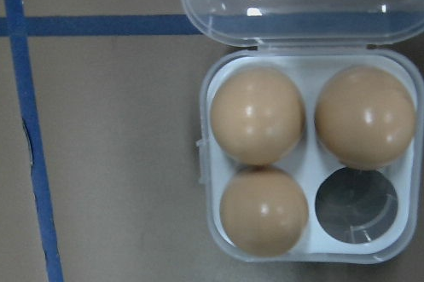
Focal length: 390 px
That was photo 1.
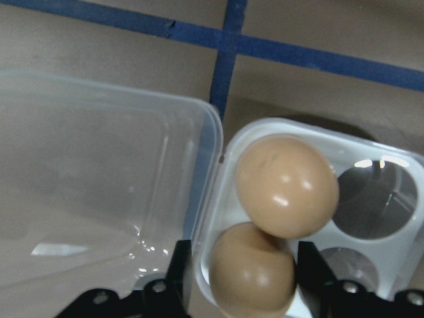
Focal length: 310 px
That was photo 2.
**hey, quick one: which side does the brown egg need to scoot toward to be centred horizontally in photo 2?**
left

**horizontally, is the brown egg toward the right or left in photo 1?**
right

